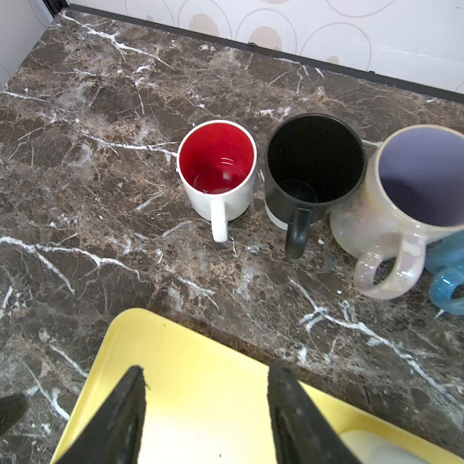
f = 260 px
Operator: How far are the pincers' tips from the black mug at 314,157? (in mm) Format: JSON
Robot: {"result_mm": 256}
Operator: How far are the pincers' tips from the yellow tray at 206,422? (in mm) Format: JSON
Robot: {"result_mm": 221}
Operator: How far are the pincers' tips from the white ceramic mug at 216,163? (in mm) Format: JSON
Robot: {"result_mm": 265}
